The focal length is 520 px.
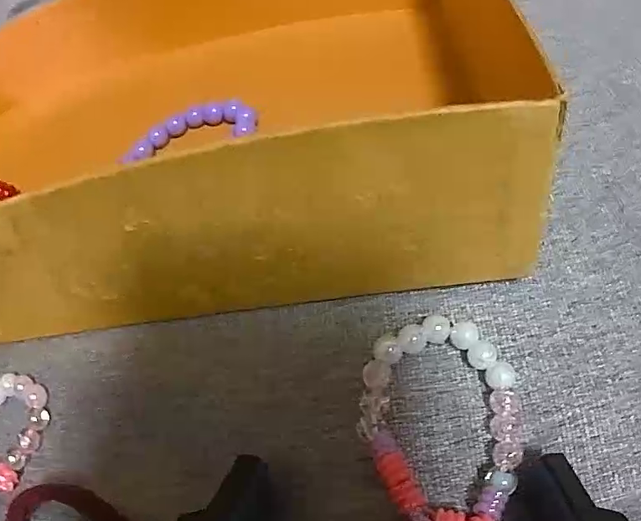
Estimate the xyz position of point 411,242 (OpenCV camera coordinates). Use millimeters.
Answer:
(23, -5, 128)

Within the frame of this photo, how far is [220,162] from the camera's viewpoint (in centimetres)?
10.8

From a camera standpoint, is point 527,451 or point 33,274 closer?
point 527,451

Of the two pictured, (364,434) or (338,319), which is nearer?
(364,434)

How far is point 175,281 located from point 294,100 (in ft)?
0.367

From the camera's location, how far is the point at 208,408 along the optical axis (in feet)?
0.444

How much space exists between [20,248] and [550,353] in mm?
149

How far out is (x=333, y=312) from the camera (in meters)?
0.147

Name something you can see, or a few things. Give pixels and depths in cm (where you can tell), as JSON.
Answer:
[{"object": "purple bead ring", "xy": [188, 120]}, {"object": "orange box", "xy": [221, 234], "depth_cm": 12.6}]

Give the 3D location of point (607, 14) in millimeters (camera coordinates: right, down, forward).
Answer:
(156, -148, 239)

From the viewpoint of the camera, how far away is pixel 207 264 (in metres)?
0.134

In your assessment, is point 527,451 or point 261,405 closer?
point 527,451

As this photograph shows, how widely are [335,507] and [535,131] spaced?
0.317 ft

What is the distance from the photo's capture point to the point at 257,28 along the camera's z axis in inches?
10.83

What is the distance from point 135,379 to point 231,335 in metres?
0.033

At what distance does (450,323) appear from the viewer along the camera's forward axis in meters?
0.138

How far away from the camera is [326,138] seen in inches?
4.06

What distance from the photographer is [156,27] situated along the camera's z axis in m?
0.272
